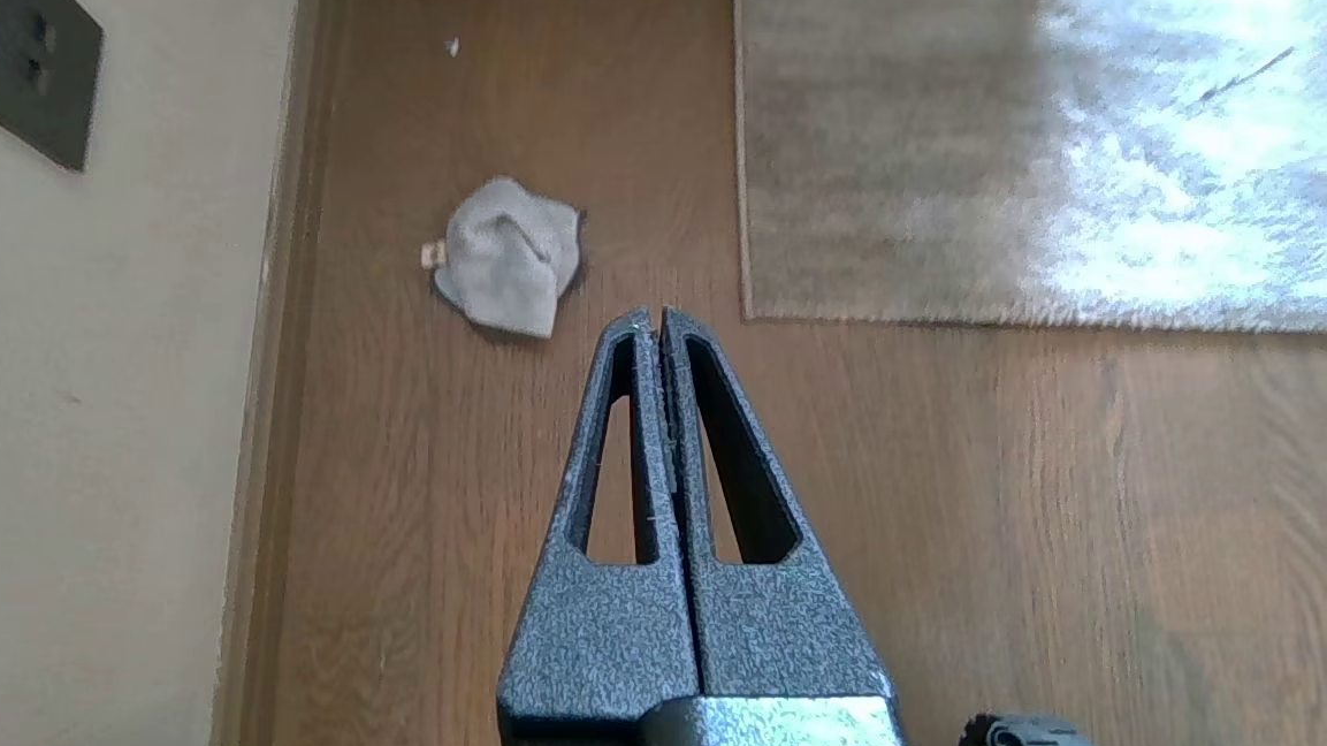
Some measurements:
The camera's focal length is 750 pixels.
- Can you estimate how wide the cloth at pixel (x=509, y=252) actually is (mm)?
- 119 millimetres
